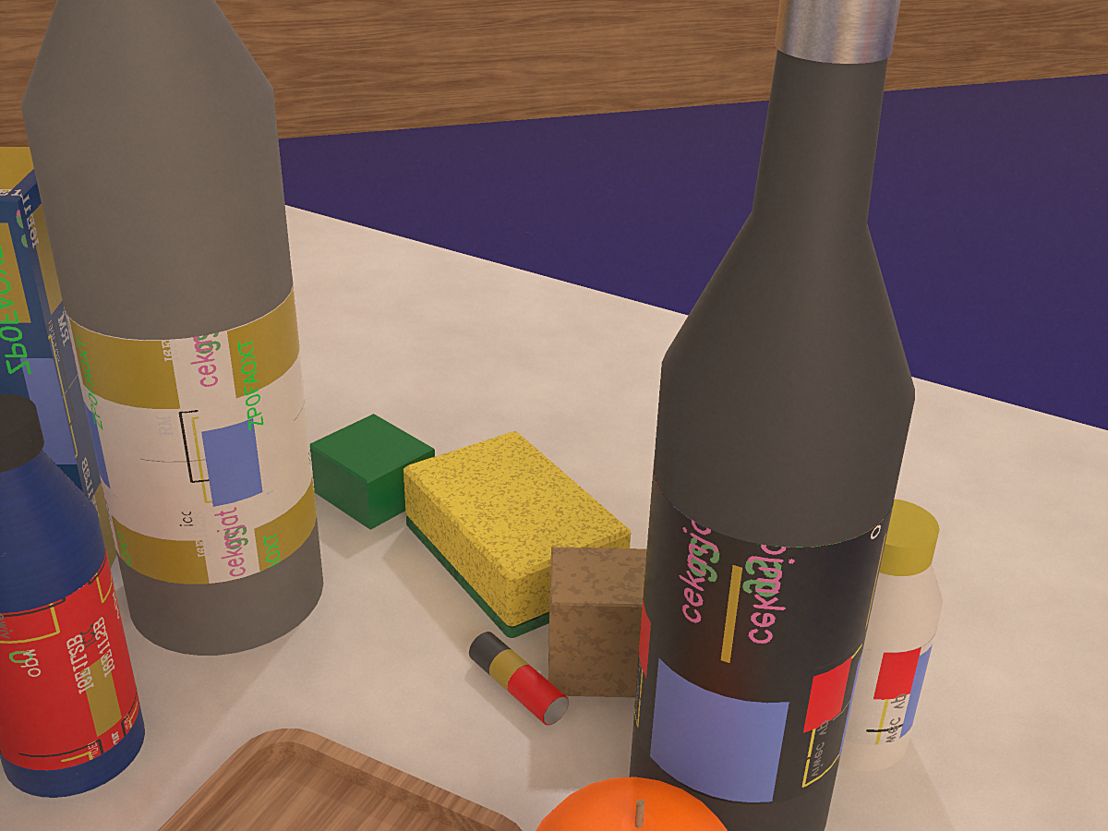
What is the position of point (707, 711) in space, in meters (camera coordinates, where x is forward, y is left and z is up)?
(0.388, -0.050, -0.097)

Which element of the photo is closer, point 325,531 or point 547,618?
point 547,618

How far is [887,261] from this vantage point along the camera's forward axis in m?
2.50

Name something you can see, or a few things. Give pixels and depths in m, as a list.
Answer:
- sponge (504,523): 0.544 m
- bottle (777,454): 0.331 m

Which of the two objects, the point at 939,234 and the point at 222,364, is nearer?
the point at 222,364

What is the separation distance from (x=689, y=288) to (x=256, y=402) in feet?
6.43

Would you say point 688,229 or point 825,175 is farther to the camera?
point 688,229

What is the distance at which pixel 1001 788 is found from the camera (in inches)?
18.26

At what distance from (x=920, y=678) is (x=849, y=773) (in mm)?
50

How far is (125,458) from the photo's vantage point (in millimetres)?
469

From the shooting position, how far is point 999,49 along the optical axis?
3.64m

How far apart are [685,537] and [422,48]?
115.23 inches

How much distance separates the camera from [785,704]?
38.0cm

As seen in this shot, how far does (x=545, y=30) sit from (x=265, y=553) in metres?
2.88

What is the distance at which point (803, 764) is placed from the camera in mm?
399

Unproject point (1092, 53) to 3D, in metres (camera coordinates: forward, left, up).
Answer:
(3.751, -1.699, 1.143)

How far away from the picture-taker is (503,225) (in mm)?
2627

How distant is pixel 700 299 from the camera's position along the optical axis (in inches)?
13.86
